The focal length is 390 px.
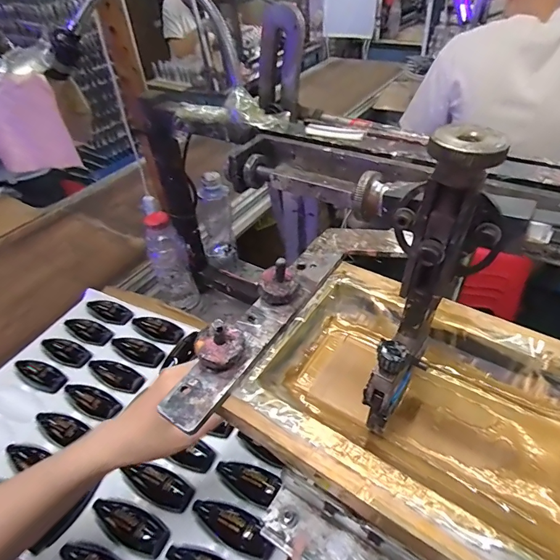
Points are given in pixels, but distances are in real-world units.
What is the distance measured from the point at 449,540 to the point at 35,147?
0.660 meters

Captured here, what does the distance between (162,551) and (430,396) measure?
376mm

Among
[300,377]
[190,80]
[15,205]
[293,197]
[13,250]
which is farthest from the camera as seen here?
[190,80]

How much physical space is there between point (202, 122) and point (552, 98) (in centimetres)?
82.2

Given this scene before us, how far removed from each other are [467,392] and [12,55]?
66.2 cm

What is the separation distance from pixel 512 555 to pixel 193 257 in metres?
0.653

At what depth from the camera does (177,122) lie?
0.513 m

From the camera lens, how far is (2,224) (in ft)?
3.854

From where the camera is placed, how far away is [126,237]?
104.7 centimetres

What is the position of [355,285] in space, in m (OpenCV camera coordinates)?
(0.061, 0.004, 0.314)

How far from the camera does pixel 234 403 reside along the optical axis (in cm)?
24.8

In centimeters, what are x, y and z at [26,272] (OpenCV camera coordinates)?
(-63.0, -1.9, 96.5)

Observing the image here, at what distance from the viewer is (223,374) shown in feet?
0.834

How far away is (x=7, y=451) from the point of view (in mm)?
559

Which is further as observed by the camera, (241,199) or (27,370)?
(241,199)

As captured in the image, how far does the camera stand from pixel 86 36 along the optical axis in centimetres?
49.8

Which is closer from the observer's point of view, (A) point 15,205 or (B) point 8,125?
(B) point 8,125

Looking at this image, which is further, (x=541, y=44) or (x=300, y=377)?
(x=541, y=44)

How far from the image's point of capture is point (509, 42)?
34.93 inches

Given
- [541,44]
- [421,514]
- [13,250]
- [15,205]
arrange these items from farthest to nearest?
[15,205] → [13,250] → [541,44] → [421,514]

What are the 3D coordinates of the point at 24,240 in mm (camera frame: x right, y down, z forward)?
(-730, -114, 1111)

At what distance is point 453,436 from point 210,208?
0.563 meters

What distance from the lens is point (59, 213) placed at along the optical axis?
119.7 cm
